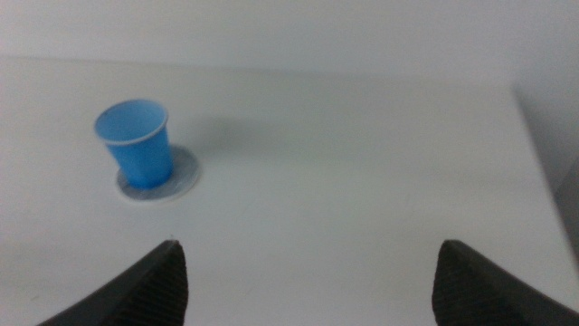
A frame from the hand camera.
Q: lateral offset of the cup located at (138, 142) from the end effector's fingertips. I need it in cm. That's 14.7 centimetres to the left.
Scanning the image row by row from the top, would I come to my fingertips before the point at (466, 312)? Yes.
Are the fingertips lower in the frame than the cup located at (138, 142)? Yes.
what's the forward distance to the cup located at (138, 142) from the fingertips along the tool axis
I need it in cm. The cup located at (138, 142) is 26.5 centimetres ahead.
